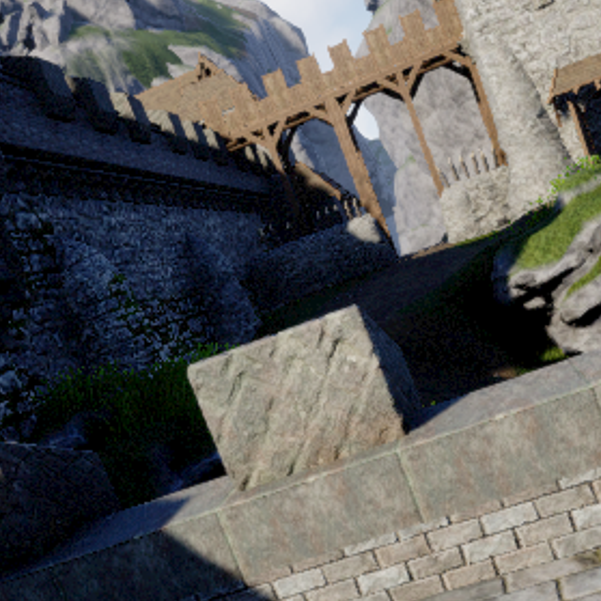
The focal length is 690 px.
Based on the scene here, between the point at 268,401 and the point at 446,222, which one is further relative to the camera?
the point at 446,222

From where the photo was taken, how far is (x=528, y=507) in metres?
4.34

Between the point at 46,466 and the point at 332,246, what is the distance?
33.1 meters

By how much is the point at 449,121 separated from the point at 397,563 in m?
70.8

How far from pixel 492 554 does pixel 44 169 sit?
2124 cm

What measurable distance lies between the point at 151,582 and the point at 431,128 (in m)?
75.1

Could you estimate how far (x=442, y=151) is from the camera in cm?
7459

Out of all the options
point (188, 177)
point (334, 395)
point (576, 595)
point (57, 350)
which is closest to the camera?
point (576, 595)

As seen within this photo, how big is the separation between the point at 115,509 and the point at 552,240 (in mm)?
17560

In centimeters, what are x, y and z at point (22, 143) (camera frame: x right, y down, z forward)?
(-798, -455, 2179)

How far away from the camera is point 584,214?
2106 cm

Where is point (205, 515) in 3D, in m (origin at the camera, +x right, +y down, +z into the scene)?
(-0.63, 1.51, 4.85)

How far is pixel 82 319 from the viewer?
21.6m

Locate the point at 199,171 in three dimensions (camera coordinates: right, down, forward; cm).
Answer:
(-484, -642, 3606)

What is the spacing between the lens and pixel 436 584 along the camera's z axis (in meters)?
4.54

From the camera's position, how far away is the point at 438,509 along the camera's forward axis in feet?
14.7

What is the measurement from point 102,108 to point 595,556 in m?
25.6

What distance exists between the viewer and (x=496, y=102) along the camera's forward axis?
111ft

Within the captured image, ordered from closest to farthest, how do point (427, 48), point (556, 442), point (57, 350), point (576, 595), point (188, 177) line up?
1. point (576, 595)
2. point (556, 442)
3. point (57, 350)
4. point (188, 177)
5. point (427, 48)

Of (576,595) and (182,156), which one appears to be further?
(182,156)

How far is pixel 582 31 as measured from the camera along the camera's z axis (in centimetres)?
3245

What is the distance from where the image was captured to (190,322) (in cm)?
2950

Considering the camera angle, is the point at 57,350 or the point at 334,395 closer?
the point at 334,395
